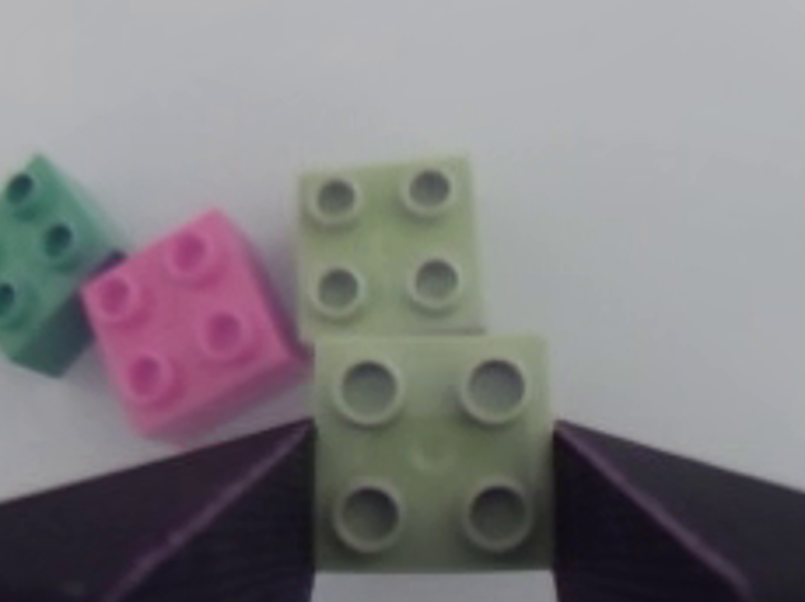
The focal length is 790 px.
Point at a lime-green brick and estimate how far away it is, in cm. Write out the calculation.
Location: (435, 435)
Endpoints: (434, 337), (434, 568)
Apparent size = 568 - 337 = 231 px
Physical size ≈ 3.1 cm
Depth = focal length · physical size / apparent size = 790 · 3.1 / 231 = 10.6 cm
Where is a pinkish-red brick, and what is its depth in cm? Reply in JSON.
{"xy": [197, 316], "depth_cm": 13.1}
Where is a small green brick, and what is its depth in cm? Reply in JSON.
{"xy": [36, 257], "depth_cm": 13.9}
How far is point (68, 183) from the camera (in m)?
0.150
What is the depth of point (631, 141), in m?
0.156
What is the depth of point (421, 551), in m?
0.097
